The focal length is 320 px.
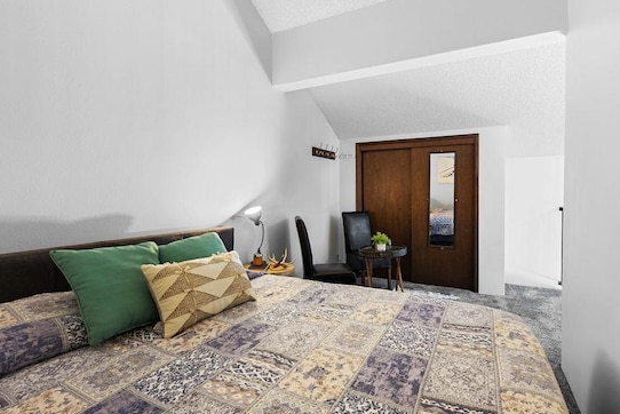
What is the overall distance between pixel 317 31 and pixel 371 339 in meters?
2.70

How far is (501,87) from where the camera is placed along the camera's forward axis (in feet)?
10.2

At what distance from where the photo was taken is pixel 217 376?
3.55 ft

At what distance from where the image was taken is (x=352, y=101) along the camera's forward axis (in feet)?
12.7

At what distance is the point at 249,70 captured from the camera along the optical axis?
9.59 ft

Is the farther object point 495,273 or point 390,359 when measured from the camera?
point 495,273

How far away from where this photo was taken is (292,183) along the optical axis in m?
3.61

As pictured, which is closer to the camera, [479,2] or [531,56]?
[479,2]

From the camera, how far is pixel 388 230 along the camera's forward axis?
181 inches

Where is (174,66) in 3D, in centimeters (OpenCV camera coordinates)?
(-96, -100, 226)

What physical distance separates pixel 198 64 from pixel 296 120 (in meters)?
1.41

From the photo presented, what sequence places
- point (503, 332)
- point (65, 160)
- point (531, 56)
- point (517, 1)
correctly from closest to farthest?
point (503, 332) → point (65, 160) → point (517, 1) → point (531, 56)

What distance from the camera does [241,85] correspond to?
284cm

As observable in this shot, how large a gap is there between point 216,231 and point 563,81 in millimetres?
3371

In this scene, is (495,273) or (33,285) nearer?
(33,285)

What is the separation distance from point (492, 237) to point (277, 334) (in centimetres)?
337

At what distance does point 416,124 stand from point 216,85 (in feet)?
8.34

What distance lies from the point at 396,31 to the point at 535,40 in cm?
99

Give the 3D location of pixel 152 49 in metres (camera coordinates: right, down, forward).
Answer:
(-1.05, -1.05, 2.12)

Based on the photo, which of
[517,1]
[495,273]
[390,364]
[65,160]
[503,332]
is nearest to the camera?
[390,364]

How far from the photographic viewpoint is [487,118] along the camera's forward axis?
11.9 ft

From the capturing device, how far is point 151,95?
2117 mm

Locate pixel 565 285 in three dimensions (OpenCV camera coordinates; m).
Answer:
(1.66, 0.50, 2.07)
